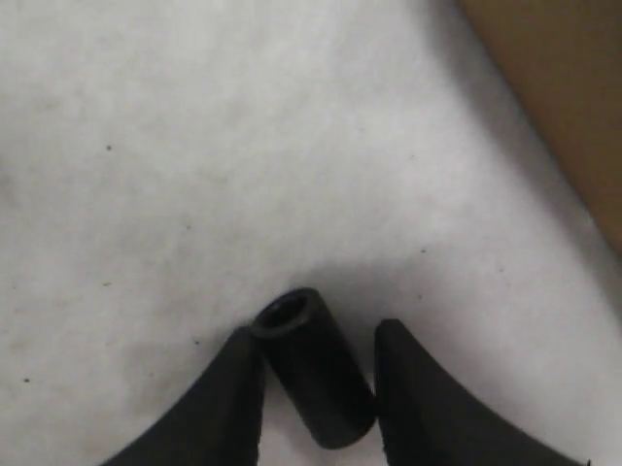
Q: Tell me the distance between the white cloth at pixel column 146, row 146 and the surface at column 81, row 318. (Unit: centimetres)
A: 4.4 centimeters.
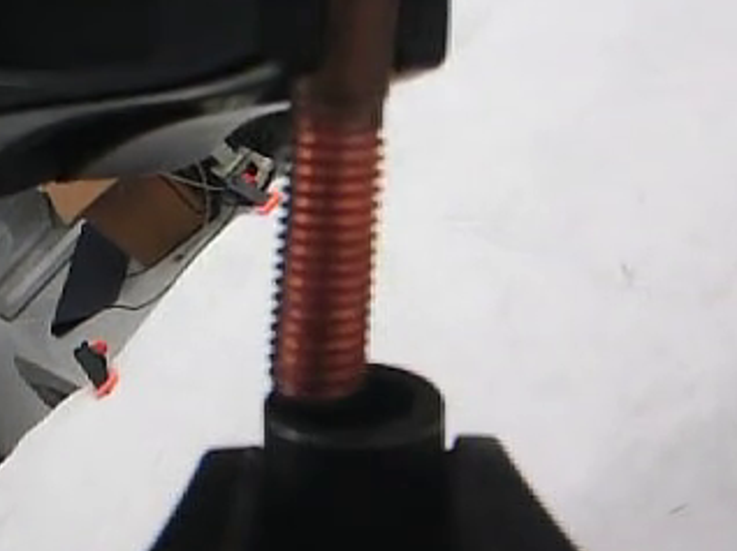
Q: Tell me the distance between the surface at column 323, row 531 and the surface at column 54, row 107. (Unit: centimetres)
A: 4.8 centimeters.
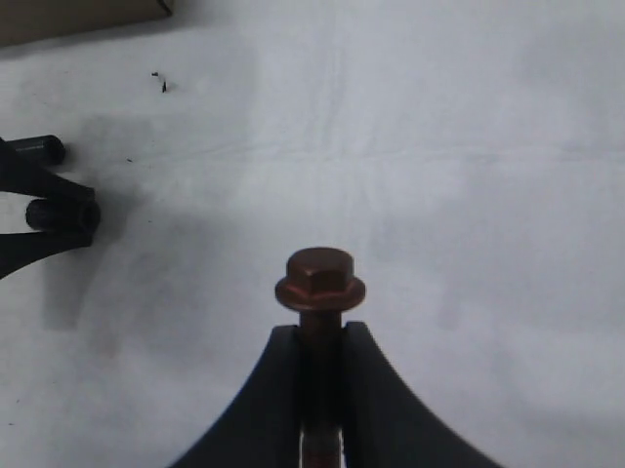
Q: Tell me the distance between the copper bolt at pixel column 321, row 279 and the surface at column 275, row 259. (Unit: centimetres)
A: 14.3 centimeters.
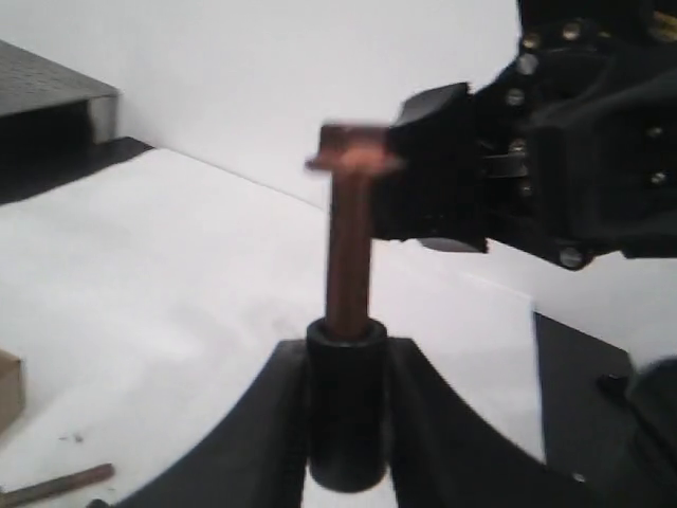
Q: Tell me the distance between the black sleeve at pixel column 347, row 407 and the copper bolt at pixel column 347, row 243. (Unit: centimetres)
A: 3.2 centimeters.
